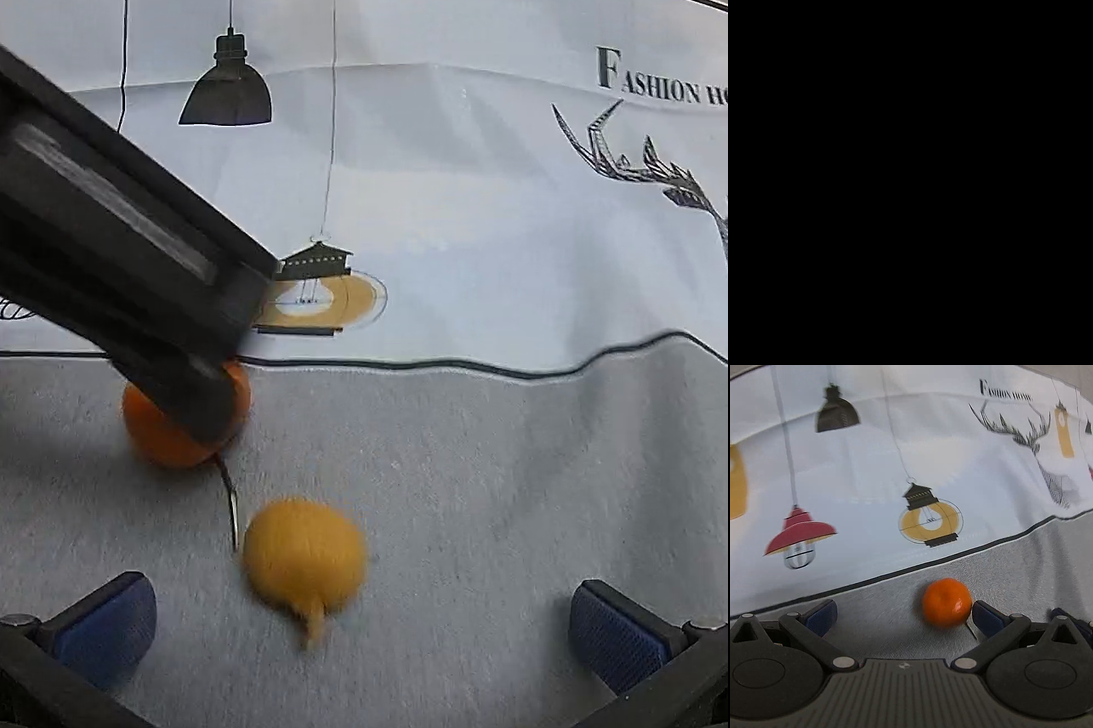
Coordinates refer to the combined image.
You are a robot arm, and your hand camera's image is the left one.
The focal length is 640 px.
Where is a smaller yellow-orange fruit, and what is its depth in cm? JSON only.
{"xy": [305, 552], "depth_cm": 14.7}
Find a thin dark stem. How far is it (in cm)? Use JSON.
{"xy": [234, 515], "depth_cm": 17.2}
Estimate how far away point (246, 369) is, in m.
0.225
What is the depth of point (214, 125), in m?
0.346
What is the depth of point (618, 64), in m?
0.337
